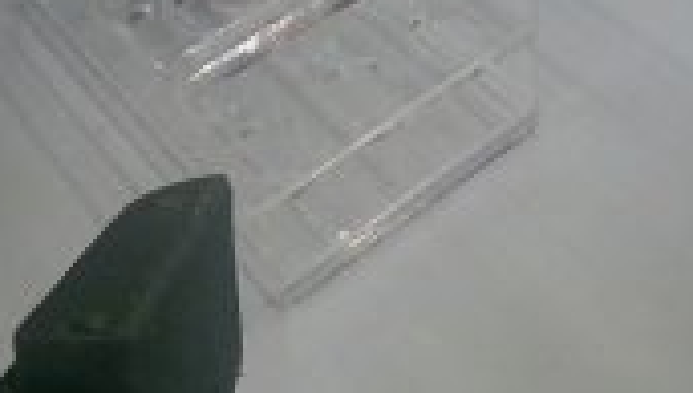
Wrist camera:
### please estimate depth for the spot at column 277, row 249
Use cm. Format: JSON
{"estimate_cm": 21.2}

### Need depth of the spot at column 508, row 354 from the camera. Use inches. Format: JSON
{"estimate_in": 7.3}

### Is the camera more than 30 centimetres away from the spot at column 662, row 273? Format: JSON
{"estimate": false}

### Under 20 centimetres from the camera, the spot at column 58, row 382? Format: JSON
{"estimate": true}

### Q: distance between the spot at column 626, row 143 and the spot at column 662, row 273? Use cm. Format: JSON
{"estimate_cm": 3.9}

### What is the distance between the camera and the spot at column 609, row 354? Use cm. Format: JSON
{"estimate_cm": 18.2}

